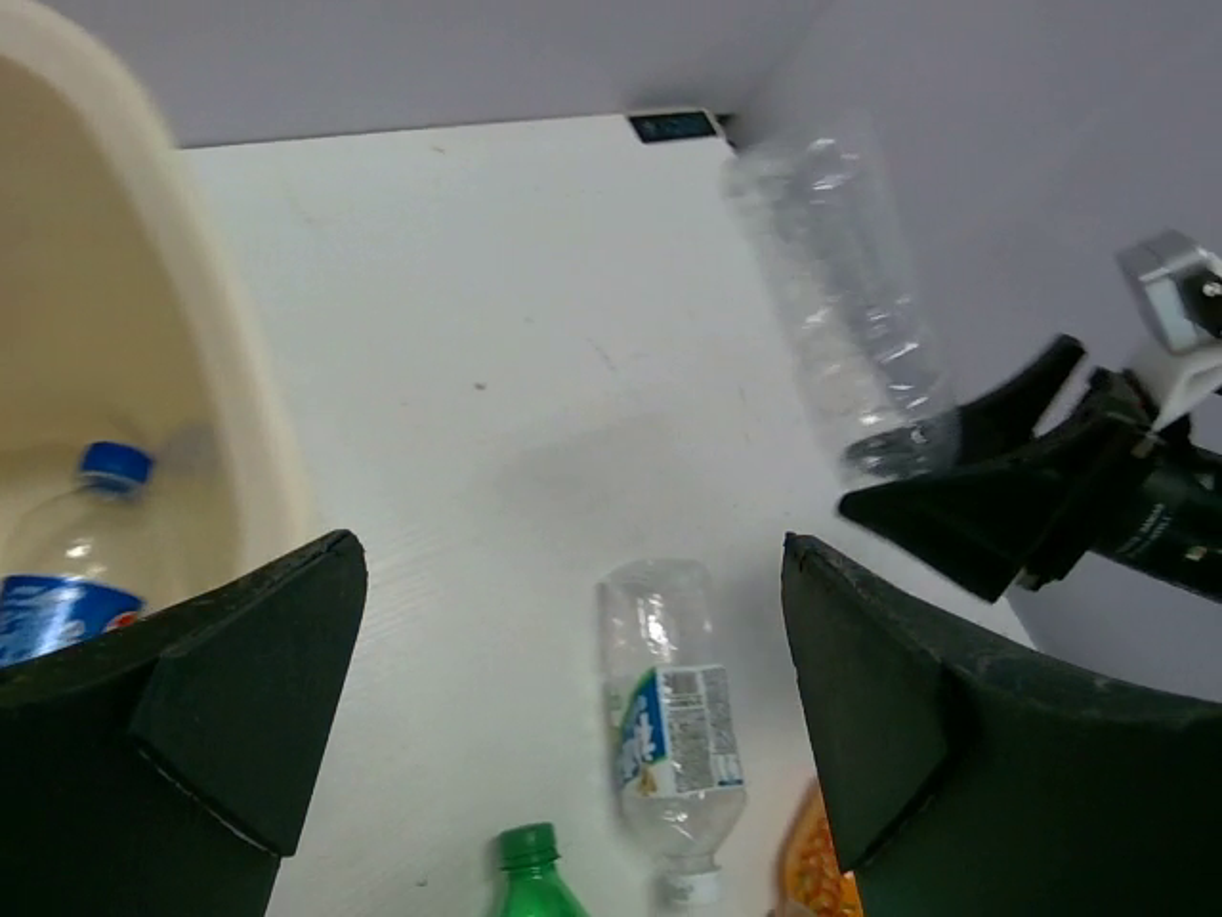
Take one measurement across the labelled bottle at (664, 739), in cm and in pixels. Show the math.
Actual size ≈ 7.0 cm
Edges: (615, 747), (732, 728)
Size in the image = √((732 - 615)² + (747 - 728)²) = 119 px
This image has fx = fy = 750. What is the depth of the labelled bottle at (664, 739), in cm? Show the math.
Depth = focal length · actual size / size in the image = 750 · 7.0 / 119 = 44.1 cm
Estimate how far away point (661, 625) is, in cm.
51.5
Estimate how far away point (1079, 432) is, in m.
0.293
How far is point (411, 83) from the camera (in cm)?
53.7
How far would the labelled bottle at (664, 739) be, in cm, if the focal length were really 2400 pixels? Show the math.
Depth = focal length · actual size / size in the image = 2400 · 7.0 / 119 = 141.2 cm
